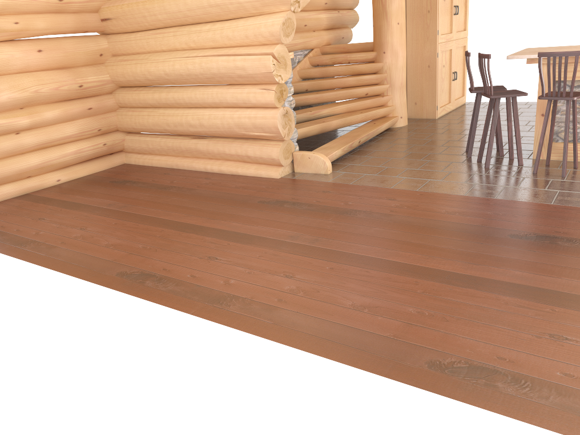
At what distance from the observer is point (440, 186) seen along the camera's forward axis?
5.62 meters

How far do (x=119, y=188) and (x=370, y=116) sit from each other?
412 centimetres

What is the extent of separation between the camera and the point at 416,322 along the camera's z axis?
315 cm

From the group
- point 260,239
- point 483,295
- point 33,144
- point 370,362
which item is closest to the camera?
point 370,362

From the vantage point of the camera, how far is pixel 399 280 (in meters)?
3.68

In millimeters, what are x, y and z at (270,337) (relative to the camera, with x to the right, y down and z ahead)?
(-118, 744, 3132)

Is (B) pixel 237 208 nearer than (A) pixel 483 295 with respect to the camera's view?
No

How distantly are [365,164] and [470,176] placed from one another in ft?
4.75

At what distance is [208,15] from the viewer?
21.2 ft

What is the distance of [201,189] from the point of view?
20.8ft

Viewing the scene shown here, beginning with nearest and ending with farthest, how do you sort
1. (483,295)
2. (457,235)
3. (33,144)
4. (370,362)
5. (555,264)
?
(370,362) → (483,295) → (555,264) → (457,235) → (33,144)

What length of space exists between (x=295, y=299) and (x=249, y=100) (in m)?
3.55

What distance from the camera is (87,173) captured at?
7644 mm

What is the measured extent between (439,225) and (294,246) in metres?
1.34

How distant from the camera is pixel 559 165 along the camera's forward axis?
5.96 m

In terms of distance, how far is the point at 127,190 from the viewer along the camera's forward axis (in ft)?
21.7

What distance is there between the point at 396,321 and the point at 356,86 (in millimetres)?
6343

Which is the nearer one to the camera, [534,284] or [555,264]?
[534,284]

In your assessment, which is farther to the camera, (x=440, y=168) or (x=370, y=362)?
(x=440, y=168)

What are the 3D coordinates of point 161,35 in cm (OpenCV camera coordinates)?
(-178, -252, 703)

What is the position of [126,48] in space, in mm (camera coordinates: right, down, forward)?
(-2424, -2499, 7505)

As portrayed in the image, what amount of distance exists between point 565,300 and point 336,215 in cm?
230

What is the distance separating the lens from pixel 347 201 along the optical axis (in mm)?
5431
